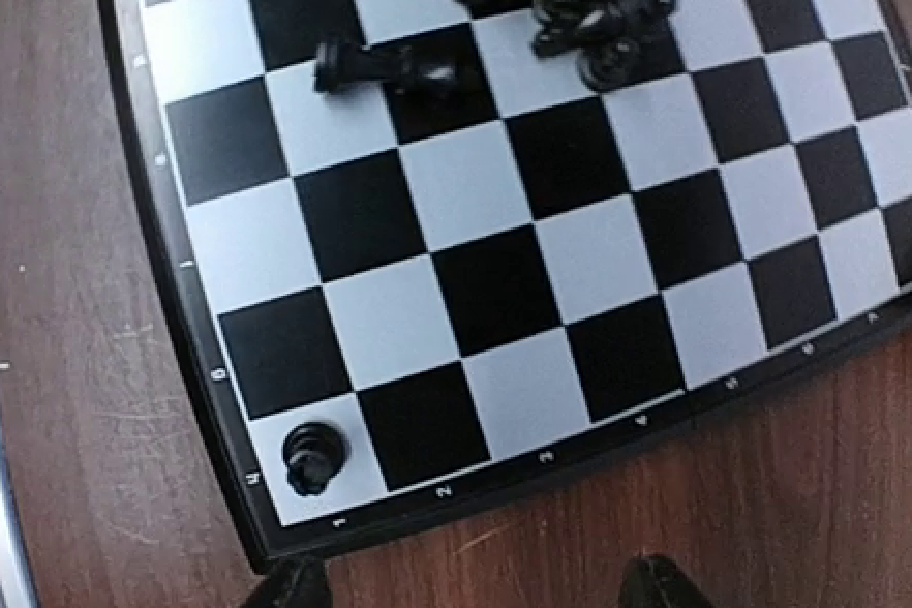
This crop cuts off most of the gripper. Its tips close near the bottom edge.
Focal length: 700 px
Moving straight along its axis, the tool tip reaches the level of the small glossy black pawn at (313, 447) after 8 cm.
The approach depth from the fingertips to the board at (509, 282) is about 11 cm.
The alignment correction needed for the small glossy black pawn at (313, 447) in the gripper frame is 4 cm to the left and 4 cm down.
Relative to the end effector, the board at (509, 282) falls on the right.
